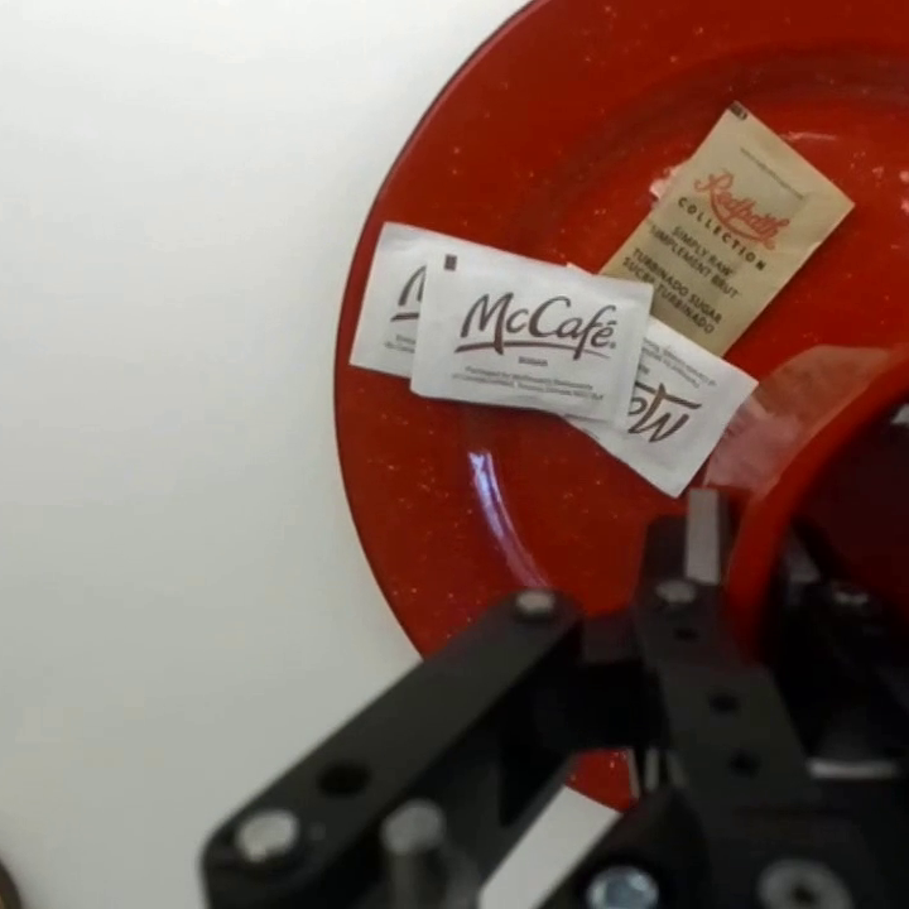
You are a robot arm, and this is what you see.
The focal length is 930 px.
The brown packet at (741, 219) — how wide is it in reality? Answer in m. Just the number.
0.057
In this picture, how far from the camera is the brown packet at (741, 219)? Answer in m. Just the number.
0.254
